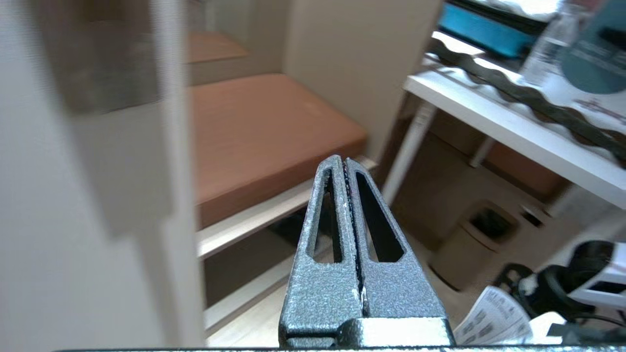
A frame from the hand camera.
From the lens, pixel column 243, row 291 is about 94.6 cm away.
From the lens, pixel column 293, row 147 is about 80.6 cm away.
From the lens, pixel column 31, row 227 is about 27.7 cm away.
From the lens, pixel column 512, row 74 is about 92.0 cm away.
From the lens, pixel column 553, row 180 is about 168.8 cm away.
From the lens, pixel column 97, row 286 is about 36.7 cm away.
